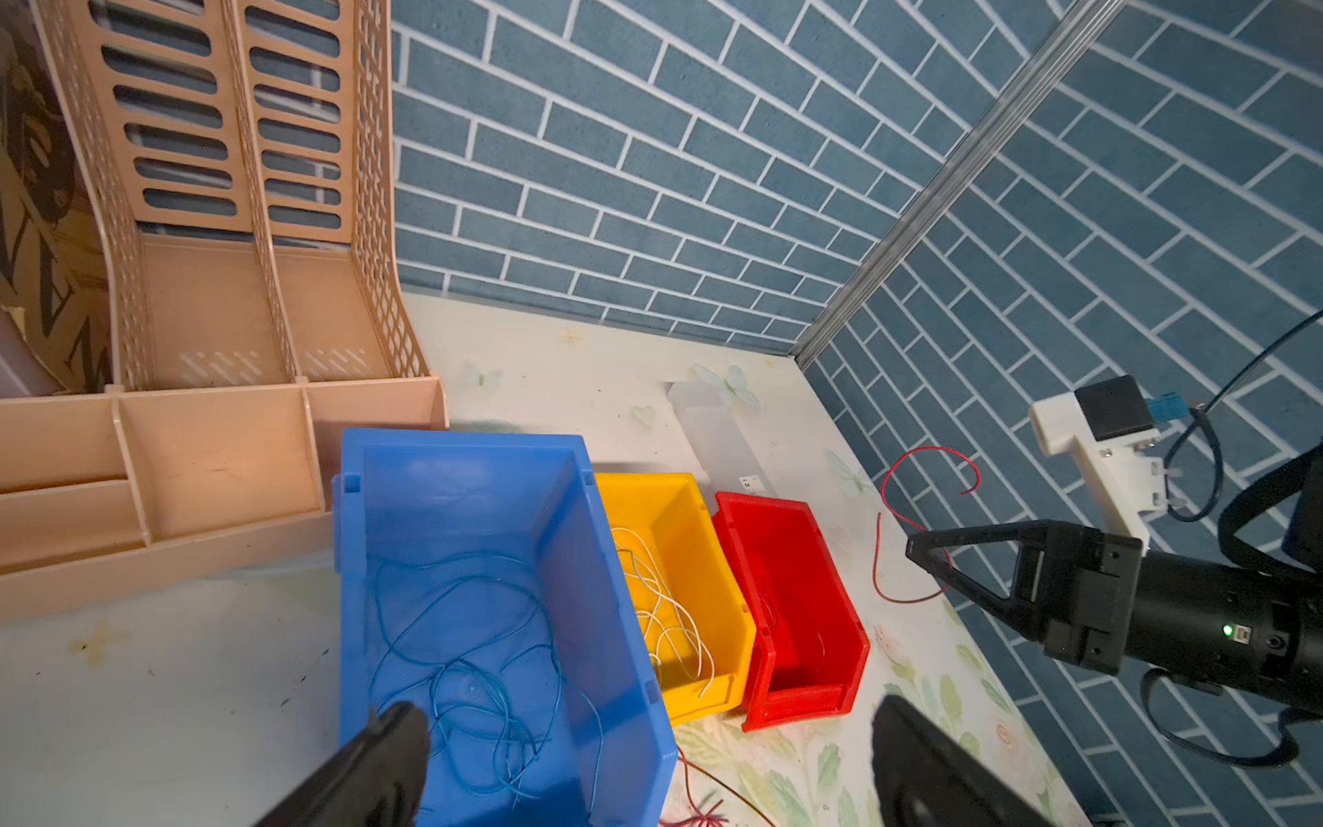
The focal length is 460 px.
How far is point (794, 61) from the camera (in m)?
0.49
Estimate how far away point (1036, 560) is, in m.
0.26
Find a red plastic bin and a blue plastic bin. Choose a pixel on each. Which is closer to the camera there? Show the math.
Red plastic bin: at (810, 647), depth ~ 44.0 cm
Blue plastic bin: at (475, 497), depth ~ 33.8 cm
Comparison: 33.8 < 44.0
Closer: blue plastic bin
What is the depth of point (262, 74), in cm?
35.0
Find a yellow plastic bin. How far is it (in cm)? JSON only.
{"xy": [654, 504], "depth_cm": 42.9}
